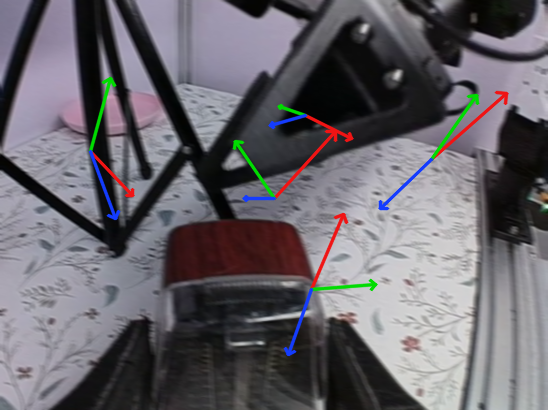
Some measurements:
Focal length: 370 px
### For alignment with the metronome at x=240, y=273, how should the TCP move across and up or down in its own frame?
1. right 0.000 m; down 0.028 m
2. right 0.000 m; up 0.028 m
2

